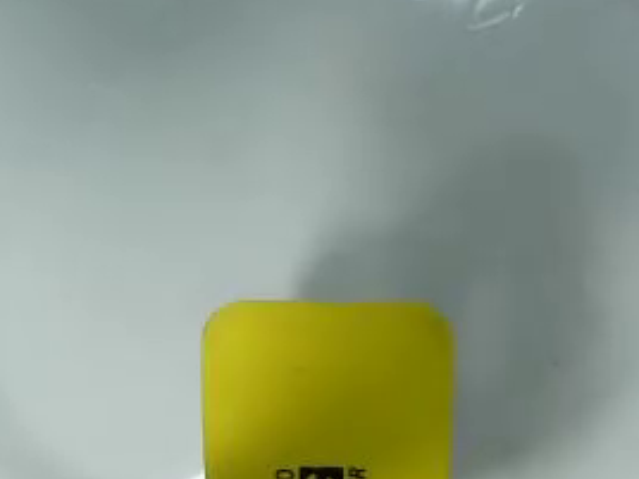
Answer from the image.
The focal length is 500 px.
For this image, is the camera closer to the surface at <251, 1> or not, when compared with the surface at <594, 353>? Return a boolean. False
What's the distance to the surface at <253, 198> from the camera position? Approx. 16.8 centimeters.
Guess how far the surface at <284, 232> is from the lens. Approx. 16.5 centimeters.
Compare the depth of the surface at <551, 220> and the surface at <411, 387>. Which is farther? The surface at <551, 220>.
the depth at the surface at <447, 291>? Approx. 15.7 centimeters.
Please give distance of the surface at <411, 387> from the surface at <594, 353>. Approx. 10.1 centimeters.
